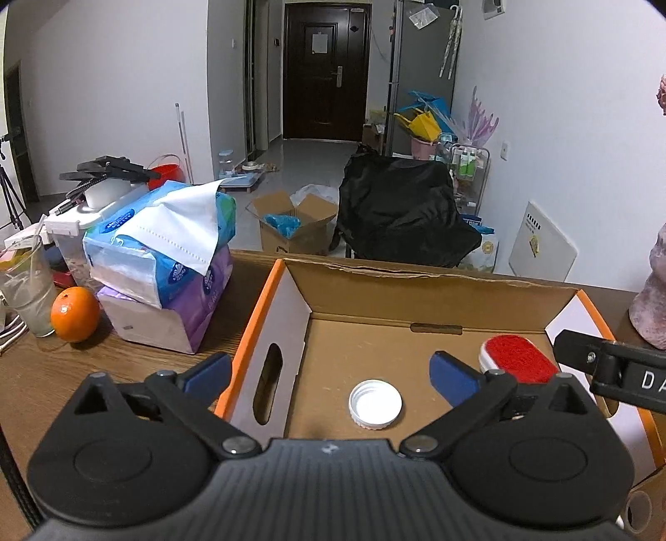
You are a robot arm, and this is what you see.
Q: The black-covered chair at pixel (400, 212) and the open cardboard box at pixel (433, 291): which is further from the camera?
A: the black-covered chair
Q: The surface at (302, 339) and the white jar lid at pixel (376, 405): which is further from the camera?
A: the surface at (302, 339)
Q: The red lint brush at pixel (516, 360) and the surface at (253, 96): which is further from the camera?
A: the surface at (253, 96)
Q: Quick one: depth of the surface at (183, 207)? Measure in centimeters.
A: ~24.6cm
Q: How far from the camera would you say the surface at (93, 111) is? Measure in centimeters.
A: ~192.8cm
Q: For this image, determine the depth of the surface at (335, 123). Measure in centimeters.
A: ~400.1cm
